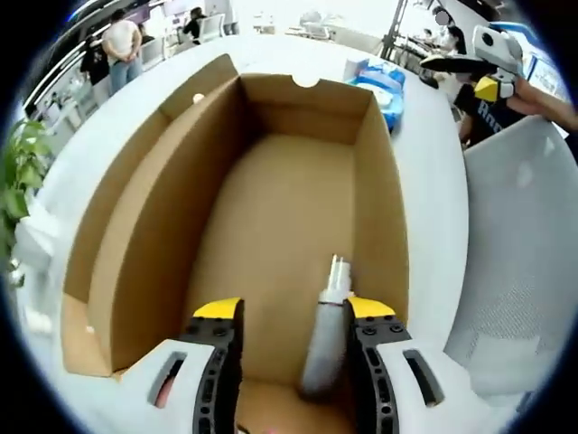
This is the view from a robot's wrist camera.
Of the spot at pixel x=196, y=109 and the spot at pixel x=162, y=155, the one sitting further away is the spot at pixel x=196, y=109.
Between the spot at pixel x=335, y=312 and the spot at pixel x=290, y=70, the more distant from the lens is the spot at pixel x=290, y=70.
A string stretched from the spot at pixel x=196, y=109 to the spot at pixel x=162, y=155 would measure 6.7 cm.
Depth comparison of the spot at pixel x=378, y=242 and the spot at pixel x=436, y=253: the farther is the spot at pixel x=436, y=253.
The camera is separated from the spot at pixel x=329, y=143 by 23.5 cm.
